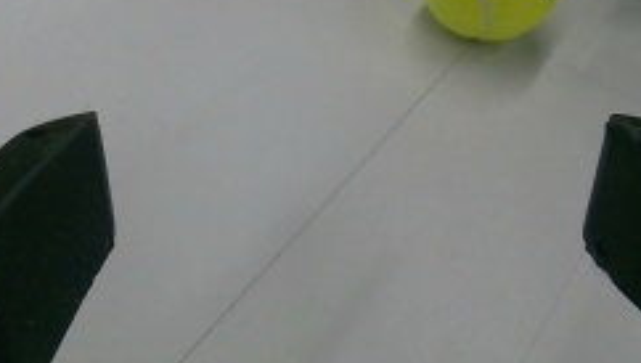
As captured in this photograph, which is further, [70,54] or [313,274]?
[70,54]

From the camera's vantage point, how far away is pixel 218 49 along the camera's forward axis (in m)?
0.274

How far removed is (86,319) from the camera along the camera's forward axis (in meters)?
0.192

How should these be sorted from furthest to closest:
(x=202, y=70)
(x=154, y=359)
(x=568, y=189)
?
(x=202, y=70), (x=568, y=189), (x=154, y=359)

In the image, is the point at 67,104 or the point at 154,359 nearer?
the point at 154,359

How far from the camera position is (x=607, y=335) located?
206mm

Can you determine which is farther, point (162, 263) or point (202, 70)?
point (202, 70)

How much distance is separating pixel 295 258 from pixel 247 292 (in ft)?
0.073

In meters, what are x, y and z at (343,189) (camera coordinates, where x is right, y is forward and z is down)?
(0.009, 0.234, 0.003)

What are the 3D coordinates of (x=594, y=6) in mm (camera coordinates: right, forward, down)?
(151, 320, -96)

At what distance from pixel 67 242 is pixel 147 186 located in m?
0.143

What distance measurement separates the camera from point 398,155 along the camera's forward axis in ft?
0.809

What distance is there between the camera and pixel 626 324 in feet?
0.687

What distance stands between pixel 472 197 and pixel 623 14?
0.164 meters

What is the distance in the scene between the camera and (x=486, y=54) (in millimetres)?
289

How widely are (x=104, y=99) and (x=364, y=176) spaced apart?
0.387 feet

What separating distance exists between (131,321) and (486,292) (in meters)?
0.127

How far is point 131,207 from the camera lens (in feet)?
0.721

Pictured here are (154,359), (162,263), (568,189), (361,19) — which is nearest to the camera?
(154,359)

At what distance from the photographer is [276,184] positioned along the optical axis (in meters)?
0.232

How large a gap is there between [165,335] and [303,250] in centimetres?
5.8

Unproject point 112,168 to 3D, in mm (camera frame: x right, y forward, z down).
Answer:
(-83, 229, -5)

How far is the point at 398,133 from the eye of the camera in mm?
253
